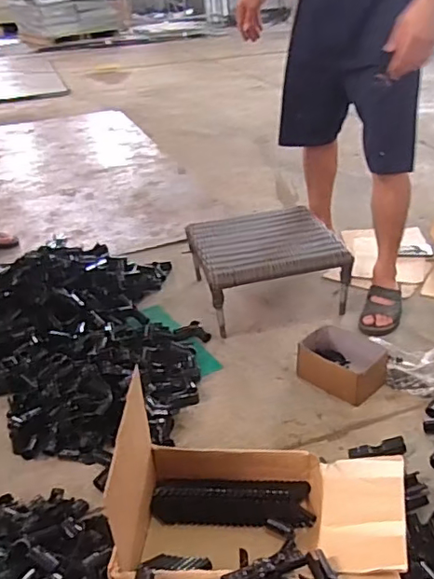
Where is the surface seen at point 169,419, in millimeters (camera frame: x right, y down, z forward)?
(-108, 293, 1232)

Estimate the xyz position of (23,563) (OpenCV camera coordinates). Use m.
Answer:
(-0.322, 0.457, 0.905)

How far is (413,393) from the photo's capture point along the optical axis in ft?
4.22

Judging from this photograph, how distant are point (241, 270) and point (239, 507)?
0.65m

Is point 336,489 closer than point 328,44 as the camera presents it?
Yes

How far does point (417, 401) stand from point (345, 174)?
4.933 ft

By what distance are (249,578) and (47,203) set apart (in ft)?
6.77

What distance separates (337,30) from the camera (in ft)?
4.57

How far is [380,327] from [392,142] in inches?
19.16

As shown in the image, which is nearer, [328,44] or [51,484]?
[51,484]

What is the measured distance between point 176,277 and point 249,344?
0.44 meters

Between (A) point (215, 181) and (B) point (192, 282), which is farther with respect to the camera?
(A) point (215, 181)

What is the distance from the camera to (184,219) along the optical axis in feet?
7.46

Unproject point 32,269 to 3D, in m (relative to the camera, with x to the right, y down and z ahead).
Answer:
(-0.521, -0.051, 1.610)

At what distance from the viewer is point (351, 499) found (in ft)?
2.86

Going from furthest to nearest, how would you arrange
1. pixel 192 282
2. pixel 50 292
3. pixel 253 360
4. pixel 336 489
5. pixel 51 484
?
pixel 192 282, pixel 50 292, pixel 253 360, pixel 51 484, pixel 336 489

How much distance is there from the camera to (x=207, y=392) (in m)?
1.35

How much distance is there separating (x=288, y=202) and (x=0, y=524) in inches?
68.03

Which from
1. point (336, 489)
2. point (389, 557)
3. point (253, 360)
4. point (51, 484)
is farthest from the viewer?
point (253, 360)

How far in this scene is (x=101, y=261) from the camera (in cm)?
178.7

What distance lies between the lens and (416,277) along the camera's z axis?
1.72m

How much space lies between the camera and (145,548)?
38.59 inches

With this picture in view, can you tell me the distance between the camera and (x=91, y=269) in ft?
5.64
